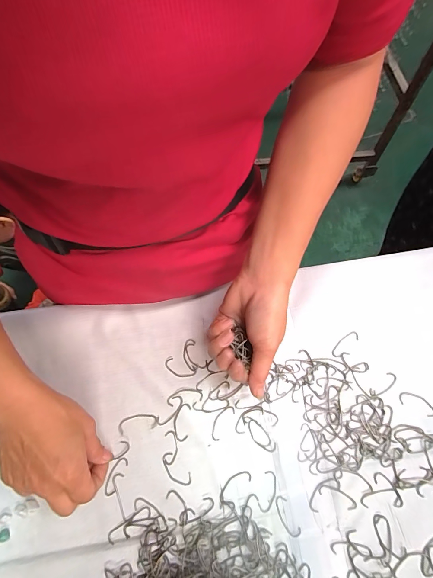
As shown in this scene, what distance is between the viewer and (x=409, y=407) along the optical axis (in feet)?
1.06

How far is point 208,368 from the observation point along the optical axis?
344 millimetres

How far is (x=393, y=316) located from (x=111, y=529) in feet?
1.27

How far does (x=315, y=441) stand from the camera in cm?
31.1

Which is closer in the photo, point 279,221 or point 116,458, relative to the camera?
point 279,221

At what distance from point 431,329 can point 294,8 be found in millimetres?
360

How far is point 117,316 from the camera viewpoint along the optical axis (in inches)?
14.58

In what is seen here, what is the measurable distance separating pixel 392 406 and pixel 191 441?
0.22 metres

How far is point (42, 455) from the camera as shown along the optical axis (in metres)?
0.24

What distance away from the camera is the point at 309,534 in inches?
10.94

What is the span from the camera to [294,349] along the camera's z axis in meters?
0.35

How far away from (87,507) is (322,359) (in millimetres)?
290

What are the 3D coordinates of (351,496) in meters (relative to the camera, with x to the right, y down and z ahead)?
(0.134, 0.207, 0.289)

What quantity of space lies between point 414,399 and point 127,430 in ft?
1.04

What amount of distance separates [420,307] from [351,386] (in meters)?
0.14

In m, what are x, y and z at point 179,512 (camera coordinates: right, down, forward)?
(-0.037, 0.220, 0.288)

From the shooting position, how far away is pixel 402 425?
31.4 cm

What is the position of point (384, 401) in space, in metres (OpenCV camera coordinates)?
(0.186, 0.125, 0.325)

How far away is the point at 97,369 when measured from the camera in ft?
1.14

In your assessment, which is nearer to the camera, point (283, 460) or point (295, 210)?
point (295, 210)
